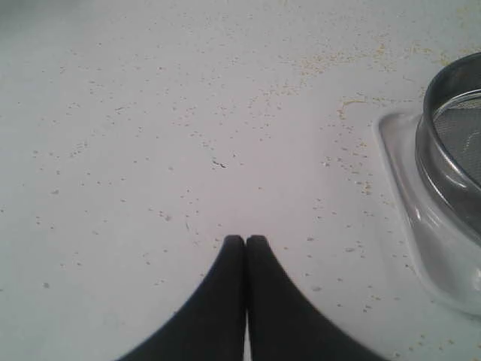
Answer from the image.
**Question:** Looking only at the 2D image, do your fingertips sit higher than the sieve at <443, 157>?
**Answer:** no

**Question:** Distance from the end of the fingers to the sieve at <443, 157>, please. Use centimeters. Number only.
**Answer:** 18.7

